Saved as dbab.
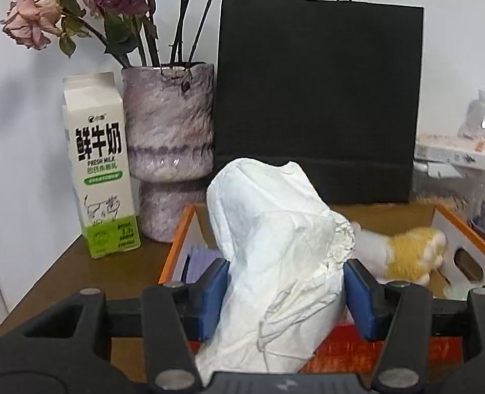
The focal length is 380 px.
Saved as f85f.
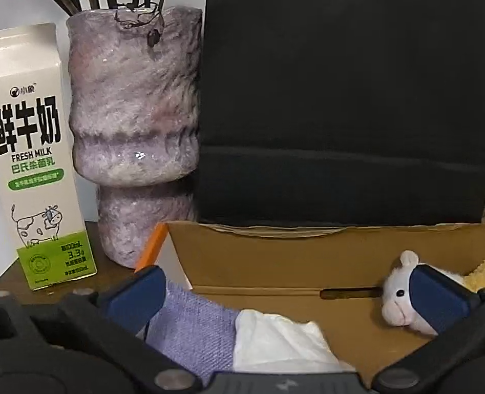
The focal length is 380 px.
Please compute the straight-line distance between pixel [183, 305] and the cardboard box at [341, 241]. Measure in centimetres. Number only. 13.8
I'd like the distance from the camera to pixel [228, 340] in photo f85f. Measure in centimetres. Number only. 22.4
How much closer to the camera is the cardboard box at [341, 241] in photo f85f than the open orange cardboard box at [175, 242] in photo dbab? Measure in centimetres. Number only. 7.1
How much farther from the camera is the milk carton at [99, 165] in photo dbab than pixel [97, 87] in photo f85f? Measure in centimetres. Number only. 17.1
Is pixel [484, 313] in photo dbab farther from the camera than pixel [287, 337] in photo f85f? Nope
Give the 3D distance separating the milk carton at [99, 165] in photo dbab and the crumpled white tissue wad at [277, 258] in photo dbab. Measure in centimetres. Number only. 37.4
